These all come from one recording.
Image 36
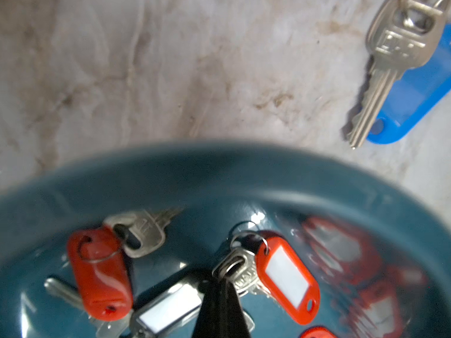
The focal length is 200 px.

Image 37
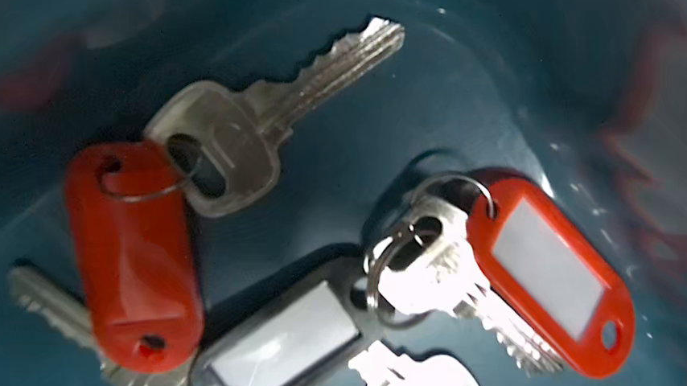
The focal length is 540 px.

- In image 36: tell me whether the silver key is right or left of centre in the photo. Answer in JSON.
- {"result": "right"}
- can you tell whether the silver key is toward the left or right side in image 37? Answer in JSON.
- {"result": "left"}
